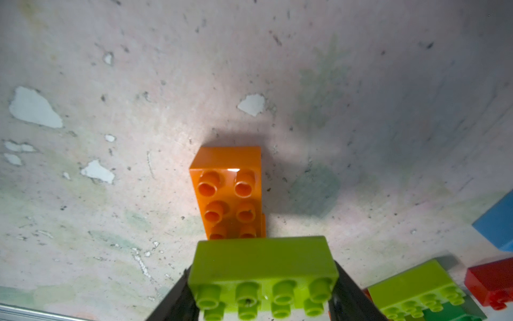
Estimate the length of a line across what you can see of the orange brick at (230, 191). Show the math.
True size ≈ 2.9 cm
Edge pixels: (196, 194), (261, 190)
Apparent size = √((261 - 196)² + (194 - 190)²) = 65 px
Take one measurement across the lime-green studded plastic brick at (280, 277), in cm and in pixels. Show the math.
True size ≈ 5.9 cm
Edge pixels: (188, 281), (338, 275)
Apparent size = √((338 - 188)² + (281 - 275)²) = 150 px
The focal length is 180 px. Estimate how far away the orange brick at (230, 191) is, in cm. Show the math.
Depth = focal length · true size / apparent size = 180 · 2.9 / 65 = 8.0 cm
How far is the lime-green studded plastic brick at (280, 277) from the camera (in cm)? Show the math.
Depth = focal length · true size / apparent size = 180 · 5.9 / 150 = 7.1 cm
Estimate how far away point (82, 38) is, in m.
0.071
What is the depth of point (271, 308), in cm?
7.9
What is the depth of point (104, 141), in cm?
9.4
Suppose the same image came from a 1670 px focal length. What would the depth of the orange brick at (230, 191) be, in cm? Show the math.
Depth = focal length · true size / apparent size = 1670 · 2.9 / 65 = 74.5 cm
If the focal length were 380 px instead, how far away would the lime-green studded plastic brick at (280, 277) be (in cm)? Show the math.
Depth = focal length · true size / apparent size = 380 · 5.9 / 150 = 14.9 cm
